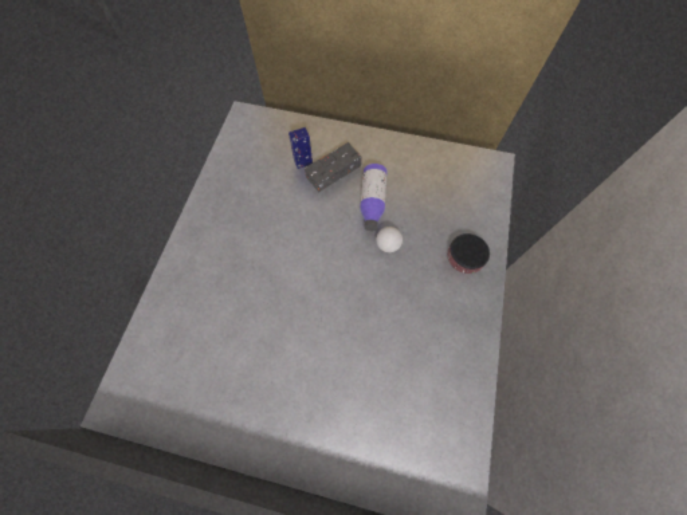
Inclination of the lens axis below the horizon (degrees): 67
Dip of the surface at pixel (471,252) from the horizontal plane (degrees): 0
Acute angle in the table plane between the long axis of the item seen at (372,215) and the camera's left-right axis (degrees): 85
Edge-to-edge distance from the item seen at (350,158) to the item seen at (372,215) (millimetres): 28
